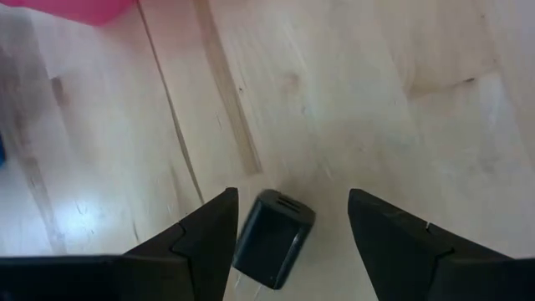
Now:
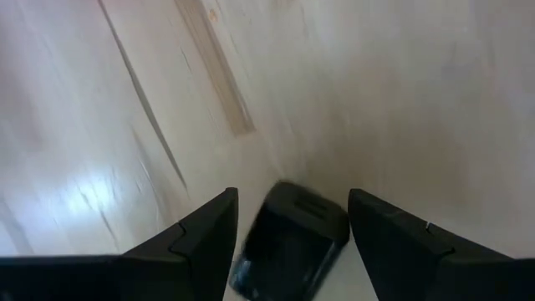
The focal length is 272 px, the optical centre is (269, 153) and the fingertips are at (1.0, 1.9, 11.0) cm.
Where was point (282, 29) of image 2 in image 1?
[288, 107]
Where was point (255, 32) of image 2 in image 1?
[269, 107]
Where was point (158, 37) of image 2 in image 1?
[200, 103]
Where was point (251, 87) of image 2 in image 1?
[263, 144]
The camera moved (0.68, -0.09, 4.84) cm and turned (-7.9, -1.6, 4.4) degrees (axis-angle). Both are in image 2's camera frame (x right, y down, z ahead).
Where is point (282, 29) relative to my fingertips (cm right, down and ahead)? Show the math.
Same point in image 1: (288, 107)
Lens distortion: small
With the camera's turn undone = (288, 107) rotated by (7.9, 1.6, -4.4) degrees = (291, 65)
Disparity in y = 65 − 29 = 36 px
Pixels from centre = 65 − 153 = -88 px
Depth = (focal length × move down − pixels from centre × move ahead) / disparity = (272 × (-0.09) − (-88) × 4.84) / 36 = (-24.48 − (-425.92)) / 36 = 401.44 / 36 = 11.2 cm
Right of the camera = (x − centre x) × depth / focal length = (282 − 269) × 11.2 / 272 = 0.5 cm
Down from the camera = (y − centre y) × depth / focal length = (29 − 153) × 11.2 / 272 = -5.1 cm
Offset = (right, down, depth) − fingertips = (0.5, -5.1, 11.2) − (1.0, 1.9, 11.0) = (-0.5, -7.0, 0.2) cm
Between the fingers? no
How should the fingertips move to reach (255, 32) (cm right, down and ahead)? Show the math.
Same point in image 1: (269, 107)
Lens distortion: small
With the camera's turn undone = (269, 107) rotated by (7.9, 1.6, -4.4) degrees = (272, 67)
Disparity in y = 67 − 32 = 35 px
Pixels from centre = 67 − 153 = -86 px
Depth = (focal length × move down − pixels from centre × move ahead) / disparity = (272 × (-0.09) − (-86) × 4.84) / 35 = (-24.48 − (-416.24)) / 35 = 391.76 / 35 = 11.2 cm
Right of the camera = (x − centre x) × depth / focal length = (255 − 269) × 11.2 / 272 = -0.6 cm
Down from the camera = (y − centre y) × depth / focal length = (32 − 153) × 11.2 / 272 = -5.0 cm
Offset = (right, down, depth) − fingertips = (-0.6, -5.0, 11.2) − (1.0, 1.9, 11.0) = (-1.6, -6.9, 0.2) cm
Between the fingers? no
